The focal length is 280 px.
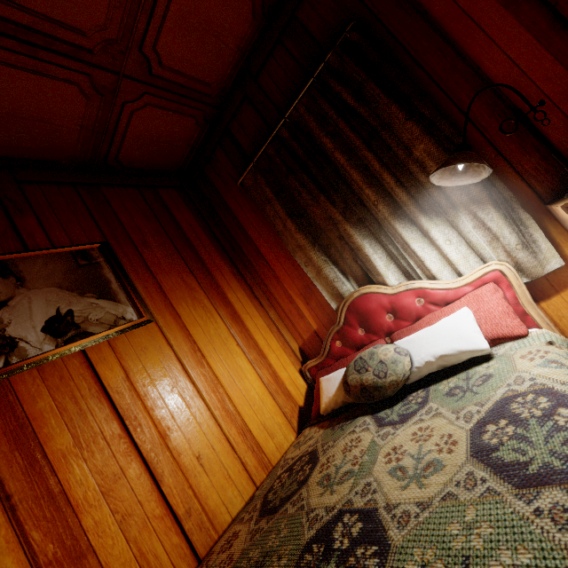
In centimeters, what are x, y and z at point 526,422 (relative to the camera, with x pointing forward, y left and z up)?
(83, -71, -40)

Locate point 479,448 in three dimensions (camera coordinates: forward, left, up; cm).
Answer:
(85, -58, -49)

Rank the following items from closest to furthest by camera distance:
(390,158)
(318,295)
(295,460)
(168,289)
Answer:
(295,460), (390,158), (168,289), (318,295)

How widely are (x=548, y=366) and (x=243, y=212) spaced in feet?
7.20

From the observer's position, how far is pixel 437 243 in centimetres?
164

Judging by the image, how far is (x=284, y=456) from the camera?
1.75 meters

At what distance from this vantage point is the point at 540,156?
55.2 inches

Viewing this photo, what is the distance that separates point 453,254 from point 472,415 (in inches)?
36.7

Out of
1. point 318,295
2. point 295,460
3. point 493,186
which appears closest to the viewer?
point 493,186

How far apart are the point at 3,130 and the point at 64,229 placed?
1.90ft

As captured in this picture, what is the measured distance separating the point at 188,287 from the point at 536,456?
1996mm

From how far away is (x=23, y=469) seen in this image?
114 centimetres

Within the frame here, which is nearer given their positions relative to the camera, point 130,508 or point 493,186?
point 130,508

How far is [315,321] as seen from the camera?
93.6 inches

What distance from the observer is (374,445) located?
1176 millimetres

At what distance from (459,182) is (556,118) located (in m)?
0.55

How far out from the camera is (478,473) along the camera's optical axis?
2.55 feet

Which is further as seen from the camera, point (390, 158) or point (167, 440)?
point (390, 158)

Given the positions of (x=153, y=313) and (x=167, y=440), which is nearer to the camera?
(x=167, y=440)

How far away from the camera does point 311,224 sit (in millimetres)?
2125

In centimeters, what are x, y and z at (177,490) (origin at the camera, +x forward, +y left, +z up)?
(141, 53, -103)

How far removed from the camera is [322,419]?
186cm

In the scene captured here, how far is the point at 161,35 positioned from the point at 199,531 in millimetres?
2670
